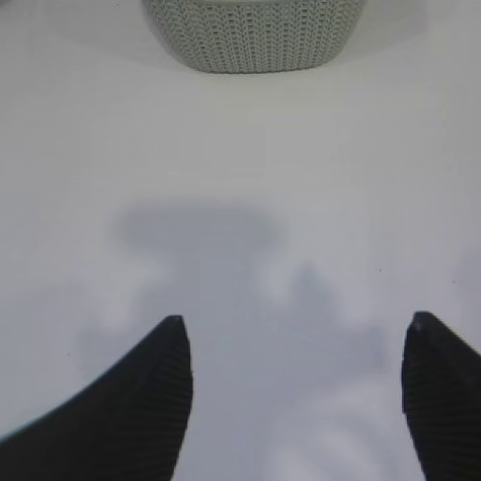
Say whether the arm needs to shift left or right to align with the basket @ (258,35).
Left, no doubt.
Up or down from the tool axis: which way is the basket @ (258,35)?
The gripper should go up.
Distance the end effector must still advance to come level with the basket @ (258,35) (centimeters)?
22.4cm.
